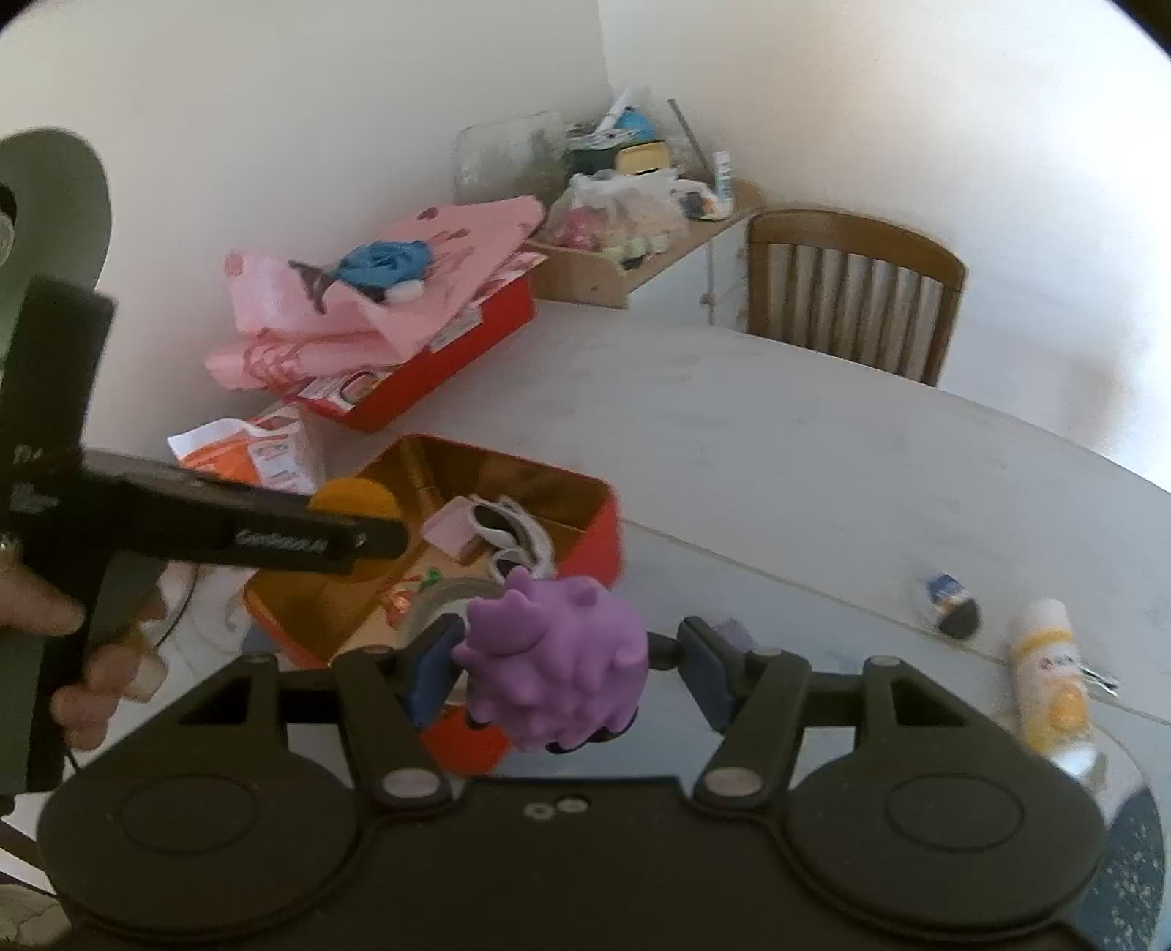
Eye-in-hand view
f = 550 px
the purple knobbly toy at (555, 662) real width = 4.4 cm.
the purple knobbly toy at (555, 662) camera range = 11.1 cm.
